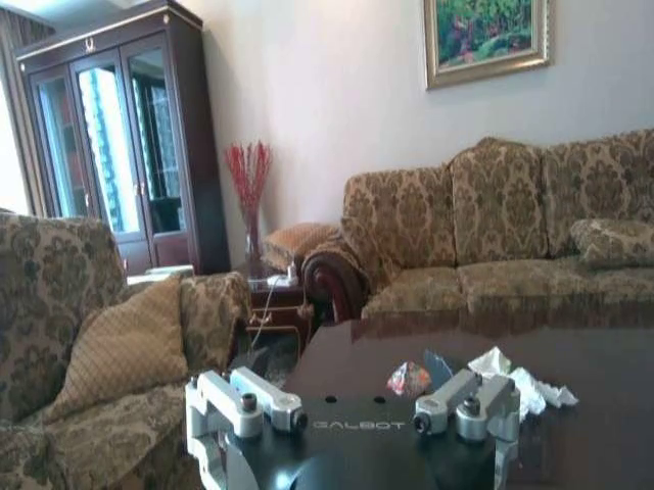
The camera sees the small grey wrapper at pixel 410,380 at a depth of 0.79m.
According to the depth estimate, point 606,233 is 1.63m from the camera.
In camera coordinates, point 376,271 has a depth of 1.86m.
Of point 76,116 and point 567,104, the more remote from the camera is point 76,116.
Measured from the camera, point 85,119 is 2.71m away.
